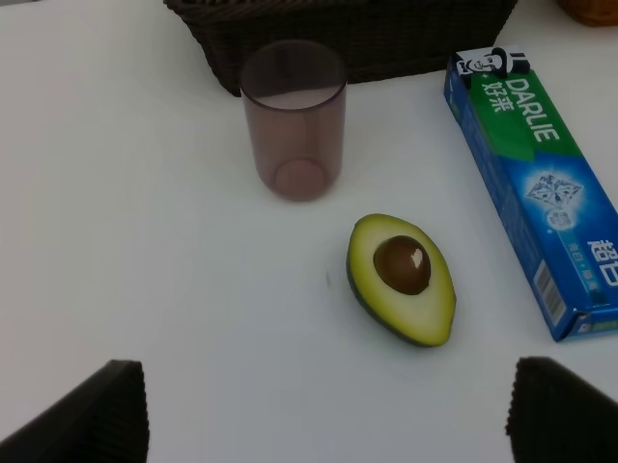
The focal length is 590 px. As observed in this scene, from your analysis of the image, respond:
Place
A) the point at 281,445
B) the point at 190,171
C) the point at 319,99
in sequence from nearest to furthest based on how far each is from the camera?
the point at 281,445 < the point at 319,99 < the point at 190,171

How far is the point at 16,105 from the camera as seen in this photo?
0.482 meters

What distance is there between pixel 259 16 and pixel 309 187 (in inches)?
4.83

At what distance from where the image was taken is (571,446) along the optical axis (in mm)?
97

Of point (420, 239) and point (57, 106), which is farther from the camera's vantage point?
point (57, 106)

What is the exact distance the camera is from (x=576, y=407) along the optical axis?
96 mm

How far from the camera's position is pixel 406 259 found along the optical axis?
0.348 m

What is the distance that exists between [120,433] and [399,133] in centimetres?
39.6

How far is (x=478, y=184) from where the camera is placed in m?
0.436

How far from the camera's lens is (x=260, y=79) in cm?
37.2

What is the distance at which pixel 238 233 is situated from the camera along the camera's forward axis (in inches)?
16.11

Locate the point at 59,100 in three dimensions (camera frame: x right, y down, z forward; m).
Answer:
(-0.204, -0.105, 0.486)

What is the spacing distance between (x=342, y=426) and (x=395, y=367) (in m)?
0.049

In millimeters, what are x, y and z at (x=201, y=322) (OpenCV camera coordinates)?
(-67, 60, 371)

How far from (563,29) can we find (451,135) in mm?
179

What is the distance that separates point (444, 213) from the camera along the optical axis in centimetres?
42.0

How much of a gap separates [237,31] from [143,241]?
164 mm

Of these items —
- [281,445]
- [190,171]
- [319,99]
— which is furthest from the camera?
[190,171]

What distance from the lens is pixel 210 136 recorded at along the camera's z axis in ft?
1.524

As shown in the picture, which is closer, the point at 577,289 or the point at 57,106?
the point at 577,289

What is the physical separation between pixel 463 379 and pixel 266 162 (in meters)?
0.187

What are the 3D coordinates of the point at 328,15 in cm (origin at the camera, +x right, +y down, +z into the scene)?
(1.5, -15.4, 42.7)
